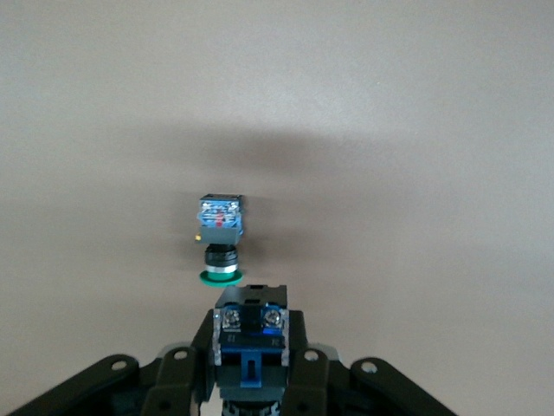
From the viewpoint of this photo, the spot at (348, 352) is 34.1 cm away.
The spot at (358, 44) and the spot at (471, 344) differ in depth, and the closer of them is the spot at (358, 44).
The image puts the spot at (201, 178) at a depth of 30.0 cm.
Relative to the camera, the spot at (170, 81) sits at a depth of 28.1 cm.
